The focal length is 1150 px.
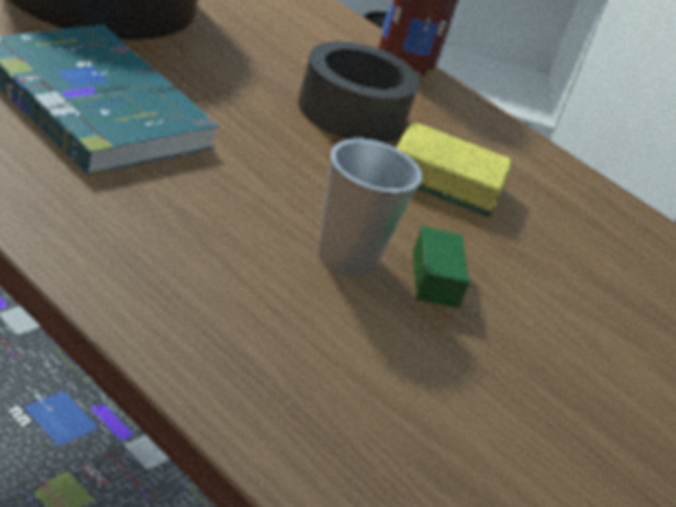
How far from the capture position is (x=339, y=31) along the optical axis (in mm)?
1231

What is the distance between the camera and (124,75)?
0.988m

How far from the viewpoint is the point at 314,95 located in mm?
1040

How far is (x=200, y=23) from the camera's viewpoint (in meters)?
1.161

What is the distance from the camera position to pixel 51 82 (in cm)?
94.9

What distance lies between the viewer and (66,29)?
3.377 feet

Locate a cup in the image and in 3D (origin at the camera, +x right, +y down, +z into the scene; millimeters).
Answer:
[363, 207], at (18, -33, 829)

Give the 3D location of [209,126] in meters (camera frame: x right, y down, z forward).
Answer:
(-0.106, -0.105, 0.956)

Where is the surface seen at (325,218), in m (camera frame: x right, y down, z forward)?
(-0.009, -0.026, 0.859)

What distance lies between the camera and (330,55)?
107.6 cm

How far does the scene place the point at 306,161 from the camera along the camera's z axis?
99.4 centimetres

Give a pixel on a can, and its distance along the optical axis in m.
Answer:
(424, 5), 1.137 m

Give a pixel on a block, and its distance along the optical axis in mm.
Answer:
(440,266), 864 mm
